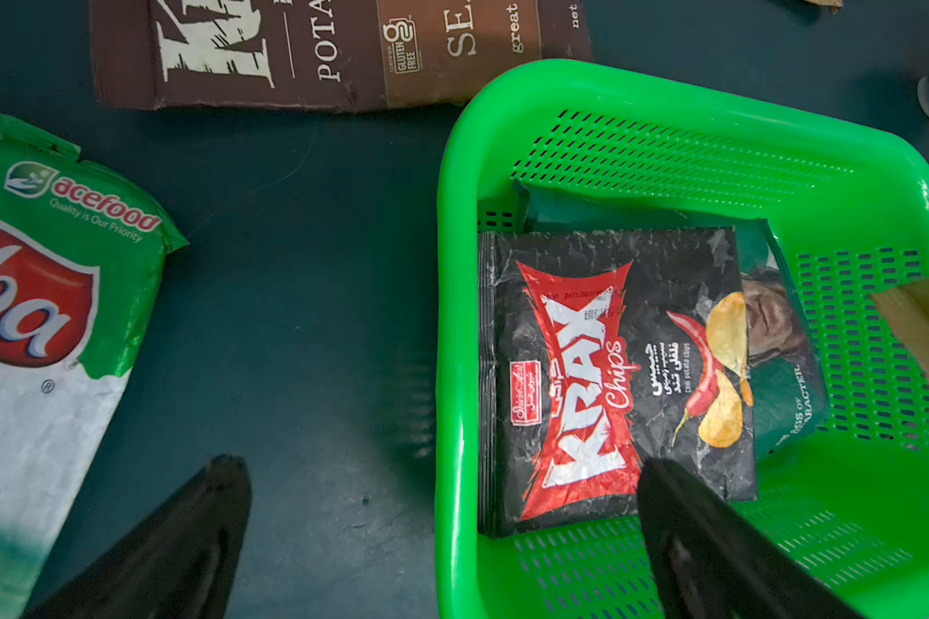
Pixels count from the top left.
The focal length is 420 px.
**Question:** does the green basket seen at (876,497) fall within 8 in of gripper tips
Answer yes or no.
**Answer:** no

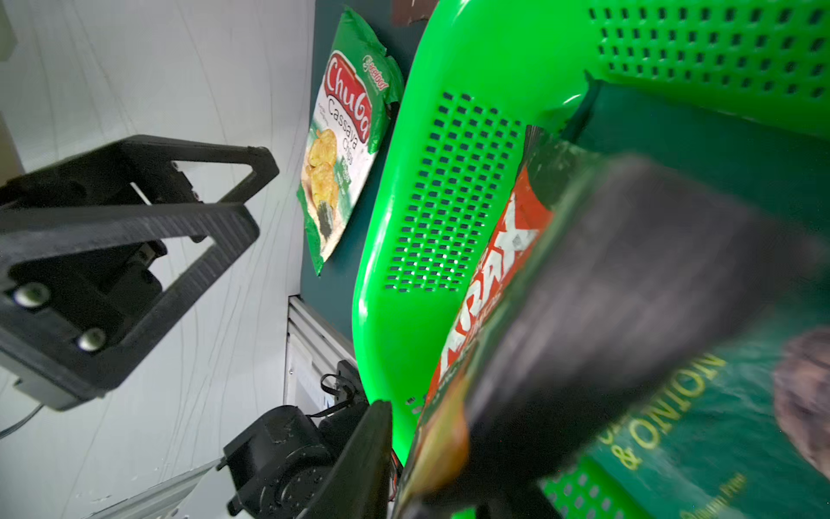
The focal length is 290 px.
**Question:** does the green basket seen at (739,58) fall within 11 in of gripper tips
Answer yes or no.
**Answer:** yes

